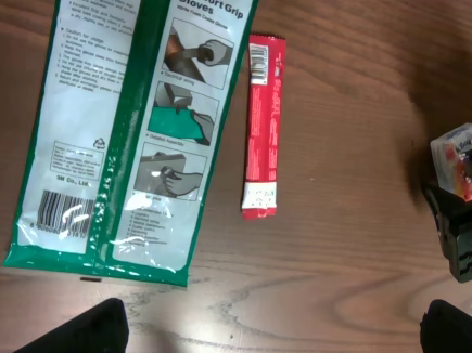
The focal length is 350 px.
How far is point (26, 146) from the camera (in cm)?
26.1
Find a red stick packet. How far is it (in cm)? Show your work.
Position in the image: (267, 46)
Edge pixels: (260, 217), (268, 35)
Size in the image = √((268 − 260)² + (217 − 35)²) = 182 px
Actual size ≈ 15.6 cm
Distance = focal length × actual size / size in the image = 350 × 15.6 / 182 = 30.0 cm
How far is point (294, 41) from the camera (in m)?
0.30
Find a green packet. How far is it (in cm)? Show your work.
Position in the image: (142, 67)
Edge pixels: (37, 114), (217, 151)
Size in the image = √((217 − 37)² + (151 − 114)²) = 184 px
Actual size ≈ 13.3 cm
Distance = focal length × actual size / size in the image = 350 × 13.3 / 184 = 25.3 cm
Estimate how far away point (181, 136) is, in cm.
27.8
